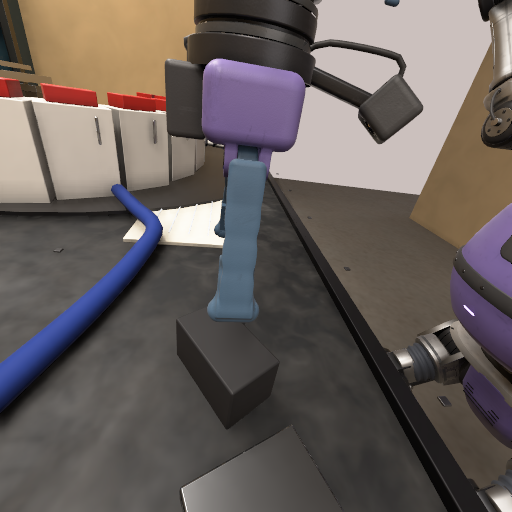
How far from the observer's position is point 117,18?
2115mm

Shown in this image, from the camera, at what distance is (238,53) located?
0.375ft

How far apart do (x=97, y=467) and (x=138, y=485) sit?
3.2 centimetres

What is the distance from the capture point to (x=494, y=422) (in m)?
0.61

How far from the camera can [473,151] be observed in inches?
105.57

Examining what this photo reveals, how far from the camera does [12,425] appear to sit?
19.0cm

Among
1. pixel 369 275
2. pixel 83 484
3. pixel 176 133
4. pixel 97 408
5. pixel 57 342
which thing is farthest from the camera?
pixel 369 275

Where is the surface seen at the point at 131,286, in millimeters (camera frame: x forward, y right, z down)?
(341, -166, 41)

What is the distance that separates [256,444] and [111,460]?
103mm

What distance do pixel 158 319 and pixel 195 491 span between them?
0.17 metres

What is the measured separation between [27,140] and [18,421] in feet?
1.49

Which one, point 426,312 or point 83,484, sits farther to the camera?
point 426,312

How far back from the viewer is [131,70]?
2297mm

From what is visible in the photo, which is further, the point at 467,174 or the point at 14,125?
the point at 467,174

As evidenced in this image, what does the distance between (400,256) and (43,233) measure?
8.560 ft

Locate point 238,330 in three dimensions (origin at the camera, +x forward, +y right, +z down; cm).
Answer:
(23.5, -1.6, 6.8)

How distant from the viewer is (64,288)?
1.051 feet

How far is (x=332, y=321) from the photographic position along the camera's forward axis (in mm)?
337

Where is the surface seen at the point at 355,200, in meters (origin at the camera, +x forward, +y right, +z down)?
(3.919, 1.523, -0.849)

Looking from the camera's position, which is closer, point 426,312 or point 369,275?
point 426,312

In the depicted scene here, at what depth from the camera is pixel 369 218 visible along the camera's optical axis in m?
3.25

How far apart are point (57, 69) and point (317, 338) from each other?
316.5 centimetres

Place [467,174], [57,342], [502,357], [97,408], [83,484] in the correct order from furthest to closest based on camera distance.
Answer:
[467,174] > [502,357] > [57,342] > [97,408] > [83,484]
